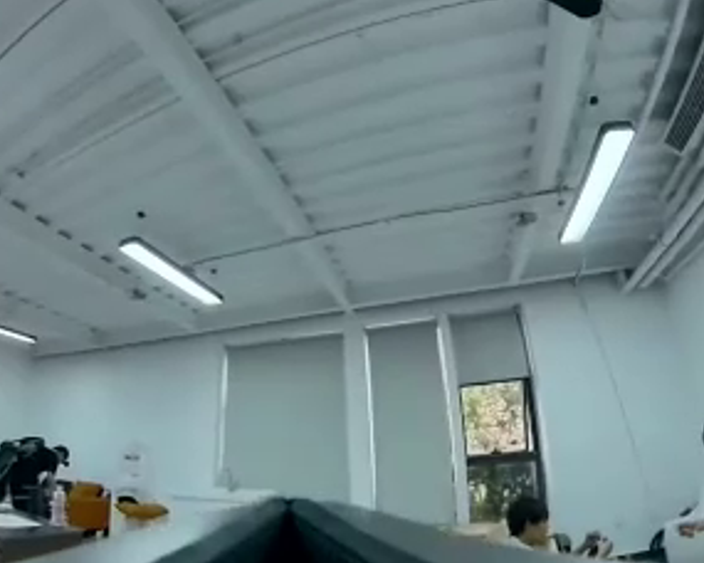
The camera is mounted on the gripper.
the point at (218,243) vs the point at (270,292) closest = point at (218,243)
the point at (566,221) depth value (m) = 2.56
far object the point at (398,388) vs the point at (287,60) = point at (398,388)
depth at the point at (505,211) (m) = 2.89
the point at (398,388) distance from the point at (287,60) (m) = 3.18
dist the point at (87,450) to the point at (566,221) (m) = 5.98
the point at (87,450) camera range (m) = 4.01
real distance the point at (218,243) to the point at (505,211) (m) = 2.32
